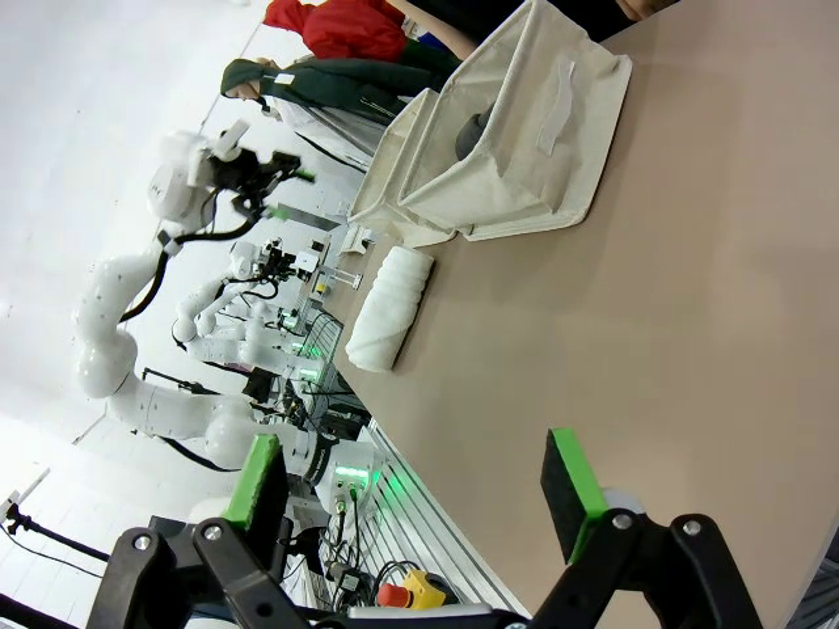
Query: At what distance from the camera does the white towel @ (391, 304) appear? Use a full sentence.
Result: From where the picture was taken, the white towel @ (391, 304) is about 748 mm away.
Query: Quick check: the white towel @ (391, 304) wider than 200 mm? Return a boolean.
Result: False
Query: What length does the white towel @ (391, 304) have? Use a full sentence.
Result: Based on the photo, the length of the white towel @ (391, 304) is estimated at 207 mm.
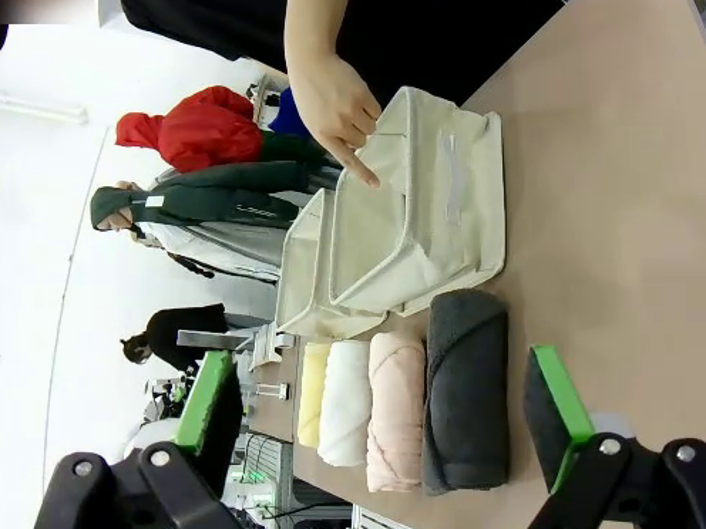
Query: At what distance from the camera does the dark grey towel @ (467, 430) appear? Use a full sentence.
Result: From where the picture was taken, the dark grey towel @ (467, 430) is about 471 mm away.
